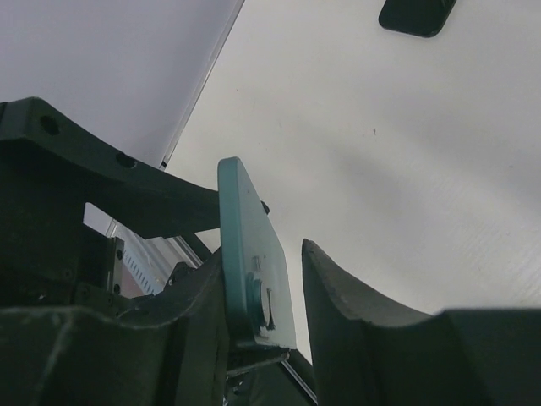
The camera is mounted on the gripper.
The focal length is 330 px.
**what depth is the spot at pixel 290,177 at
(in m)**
0.434 metres

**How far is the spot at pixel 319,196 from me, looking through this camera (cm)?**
40.8 centimetres

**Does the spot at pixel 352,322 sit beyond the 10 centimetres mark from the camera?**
no

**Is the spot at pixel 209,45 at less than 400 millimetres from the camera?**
no

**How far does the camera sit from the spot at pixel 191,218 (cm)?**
18.1 centimetres

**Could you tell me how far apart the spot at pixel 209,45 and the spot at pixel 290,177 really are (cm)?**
31.4 centimetres

